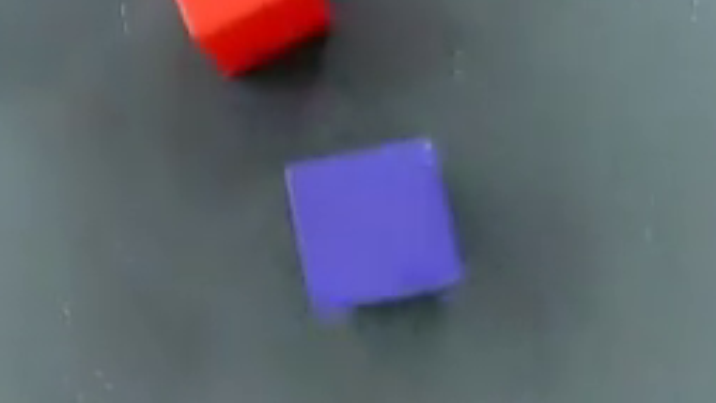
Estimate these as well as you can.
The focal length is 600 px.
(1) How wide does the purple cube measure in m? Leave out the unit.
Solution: 0.030
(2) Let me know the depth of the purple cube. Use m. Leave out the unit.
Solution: 0.117
